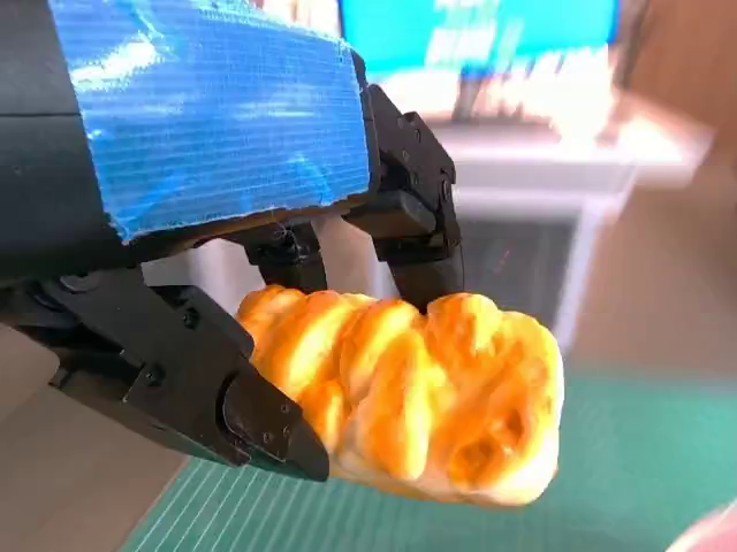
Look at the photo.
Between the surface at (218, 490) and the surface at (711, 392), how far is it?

390 millimetres.

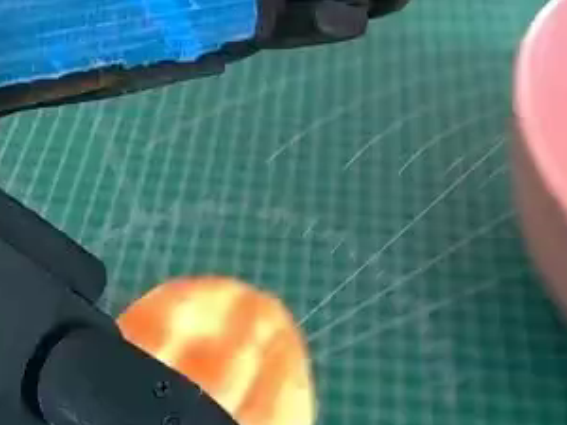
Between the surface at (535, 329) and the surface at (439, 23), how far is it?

191 millimetres.

